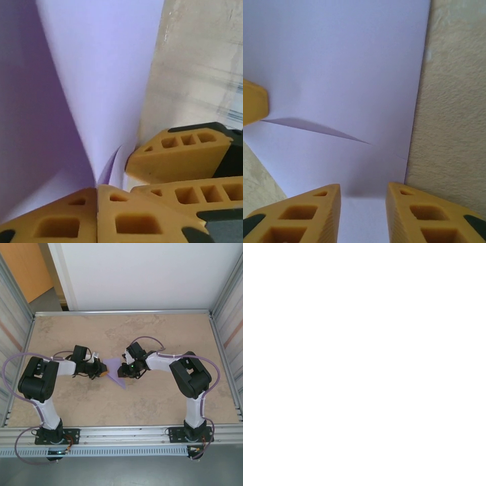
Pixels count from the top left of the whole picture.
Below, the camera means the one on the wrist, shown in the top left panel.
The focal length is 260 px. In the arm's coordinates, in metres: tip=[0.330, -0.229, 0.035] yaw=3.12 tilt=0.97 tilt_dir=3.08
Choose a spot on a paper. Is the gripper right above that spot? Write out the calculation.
Paper: at (83, 42)
Going straight down, the gripper lands at: (61, 178)
Error right in the image ≈ 0.015 m
Error up in the image ≈ 0.050 m
Image right, in the arm's axes = (cos(yaw), sin(yaw)) = (cos(3.12), sin(3.12)) = (-1.000, 0.022)
Image up, in the arm's axes = (-sin(yaw), cos(yaw)) = (-0.022, -1.000)
Move = error right · image right + error up · image up = 0.015 · (-1.000, 0.022) + 0.050 · (-0.022, -1.000) = (-0.016, -0.050) m
Goal = tip + move = (0.330, -0.229) + (-0.016, -0.050) = (0.314, -0.279) m
Distance to move = √((-0.016)² + (-0.050)²) = 0.052 m
Lined up (within 0.02 m)? 0.052 ≥ 0.02, so no
